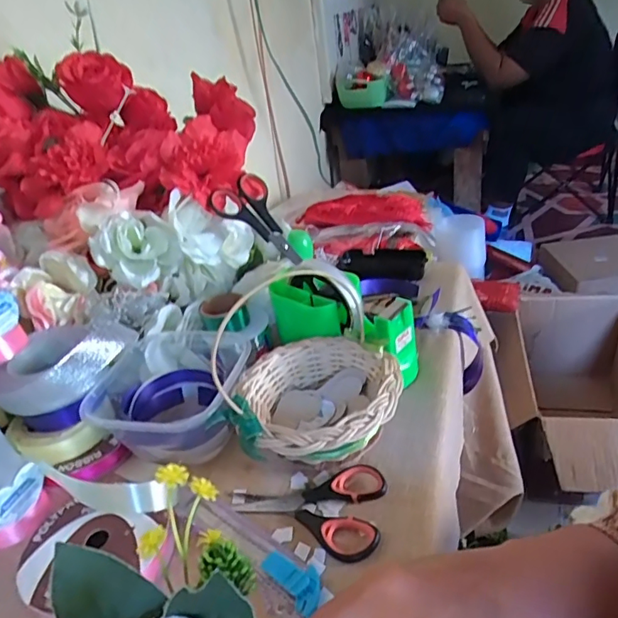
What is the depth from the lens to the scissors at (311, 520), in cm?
36.6
